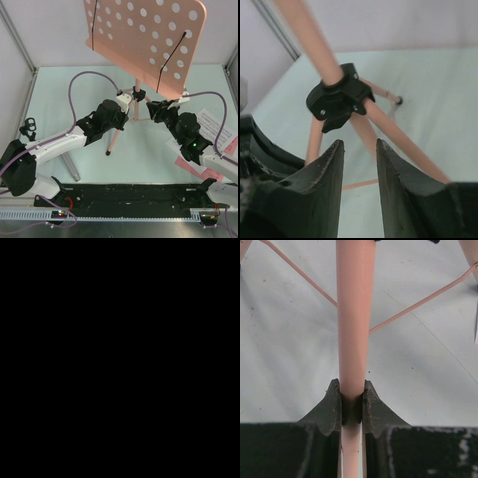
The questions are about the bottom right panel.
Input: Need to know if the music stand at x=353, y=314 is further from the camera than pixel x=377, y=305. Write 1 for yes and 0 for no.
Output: 0
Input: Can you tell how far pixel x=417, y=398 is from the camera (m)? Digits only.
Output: 0.295
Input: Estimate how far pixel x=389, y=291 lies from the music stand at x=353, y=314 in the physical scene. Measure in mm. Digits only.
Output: 254
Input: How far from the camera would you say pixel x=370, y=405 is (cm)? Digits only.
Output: 9.9
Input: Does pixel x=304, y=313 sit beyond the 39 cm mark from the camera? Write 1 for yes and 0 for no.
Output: 0
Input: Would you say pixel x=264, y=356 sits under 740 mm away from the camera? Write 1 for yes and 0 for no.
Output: 1
